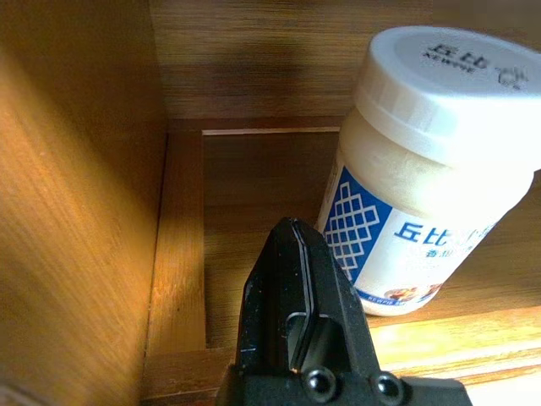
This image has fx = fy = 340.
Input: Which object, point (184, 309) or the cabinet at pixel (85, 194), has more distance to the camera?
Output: The farther one is point (184, 309).
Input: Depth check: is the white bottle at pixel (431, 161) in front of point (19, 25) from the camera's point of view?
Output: no
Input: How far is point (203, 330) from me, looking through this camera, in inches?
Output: 5.3 in.
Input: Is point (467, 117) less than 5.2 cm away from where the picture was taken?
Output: no
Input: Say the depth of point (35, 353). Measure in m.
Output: The camera is 0.064 m from point (35, 353).
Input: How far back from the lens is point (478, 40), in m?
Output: 0.100 m.
